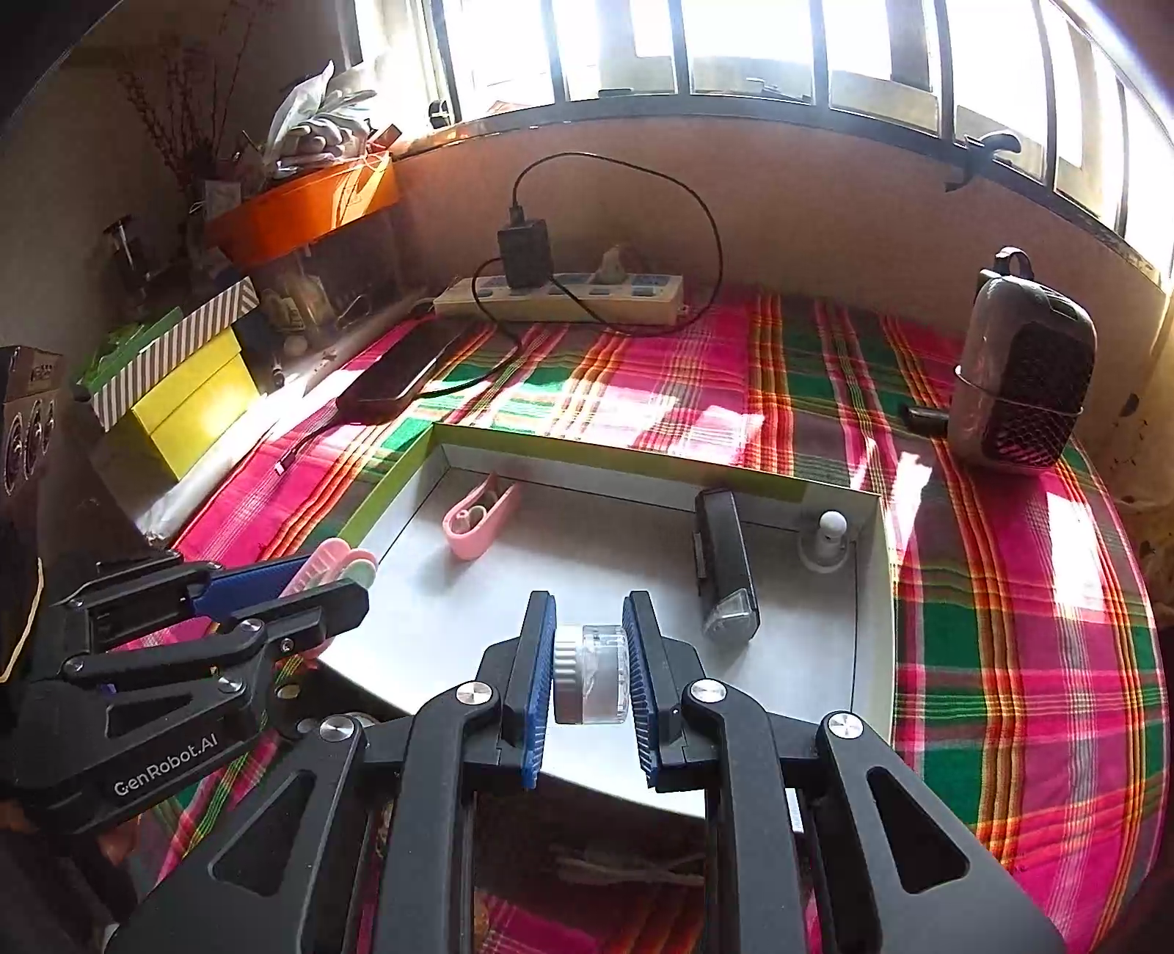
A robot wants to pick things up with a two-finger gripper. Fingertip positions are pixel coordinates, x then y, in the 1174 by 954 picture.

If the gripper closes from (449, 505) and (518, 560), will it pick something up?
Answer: Yes

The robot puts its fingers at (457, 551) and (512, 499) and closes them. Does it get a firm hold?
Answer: No

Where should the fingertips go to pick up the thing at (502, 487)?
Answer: [[446, 506], [527, 552]]

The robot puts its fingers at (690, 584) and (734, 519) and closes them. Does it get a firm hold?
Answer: No

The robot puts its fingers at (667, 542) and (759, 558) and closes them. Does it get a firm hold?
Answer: Yes

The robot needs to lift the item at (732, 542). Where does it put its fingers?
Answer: [[671, 580], [759, 569]]

